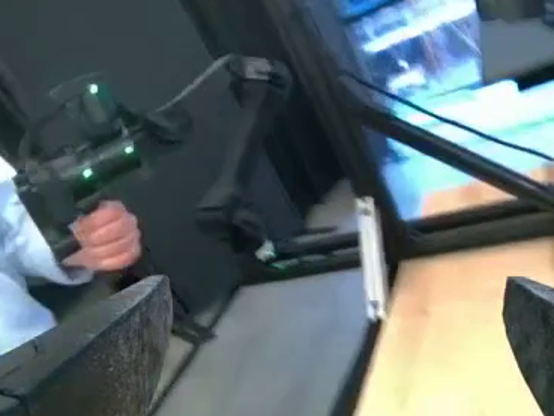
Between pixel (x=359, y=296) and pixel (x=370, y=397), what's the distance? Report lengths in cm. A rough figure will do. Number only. 18
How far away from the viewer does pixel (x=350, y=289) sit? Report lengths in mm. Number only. 683
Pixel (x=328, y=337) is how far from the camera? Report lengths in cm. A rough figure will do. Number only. 61
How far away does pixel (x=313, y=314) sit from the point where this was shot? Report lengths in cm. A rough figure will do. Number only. 67
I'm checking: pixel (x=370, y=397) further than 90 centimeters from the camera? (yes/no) no
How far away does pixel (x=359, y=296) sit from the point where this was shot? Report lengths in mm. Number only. 654
